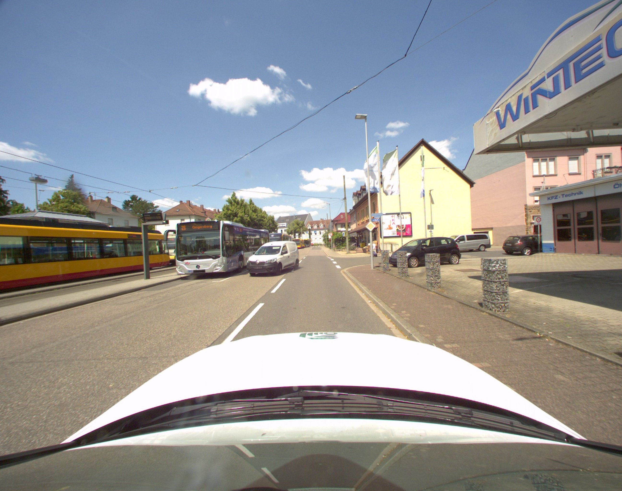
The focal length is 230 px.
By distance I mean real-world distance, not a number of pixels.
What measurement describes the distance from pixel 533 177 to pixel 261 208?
6661cm

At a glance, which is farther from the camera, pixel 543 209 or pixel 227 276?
pixel 543 209

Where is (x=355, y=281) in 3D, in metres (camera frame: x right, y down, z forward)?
(1.58, 1.44, 9.08)

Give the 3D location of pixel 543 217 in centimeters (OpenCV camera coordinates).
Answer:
(1529, -173, 1559)

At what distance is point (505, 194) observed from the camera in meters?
30.9

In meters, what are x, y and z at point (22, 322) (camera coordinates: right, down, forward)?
(-6.70, 1.78, 5.32)

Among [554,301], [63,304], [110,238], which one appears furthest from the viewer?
[110,238]

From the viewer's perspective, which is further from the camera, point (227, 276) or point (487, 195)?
point (487, 195)

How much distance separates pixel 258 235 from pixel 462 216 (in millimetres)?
23976

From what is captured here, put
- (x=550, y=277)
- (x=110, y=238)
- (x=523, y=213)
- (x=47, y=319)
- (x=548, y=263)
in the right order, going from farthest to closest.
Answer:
(x=523, y=213), (x=110, y=238), (x=548, y=263), (x=550, y=277), (x=47, y=319)

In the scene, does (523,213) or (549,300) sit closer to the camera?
(549,300)

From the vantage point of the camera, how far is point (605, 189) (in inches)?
473

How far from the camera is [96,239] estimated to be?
16.4 m

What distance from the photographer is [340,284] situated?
888 centimetres

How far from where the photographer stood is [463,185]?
27.7 meters

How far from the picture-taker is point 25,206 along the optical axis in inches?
1195

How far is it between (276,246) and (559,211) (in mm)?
17678

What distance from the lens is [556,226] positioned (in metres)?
14.8

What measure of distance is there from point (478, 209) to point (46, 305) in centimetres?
4454

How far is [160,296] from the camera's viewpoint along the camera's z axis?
752cm

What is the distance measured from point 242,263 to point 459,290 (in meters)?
11.7

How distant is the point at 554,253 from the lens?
14.5 metres

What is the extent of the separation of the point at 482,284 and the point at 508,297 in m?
1.37
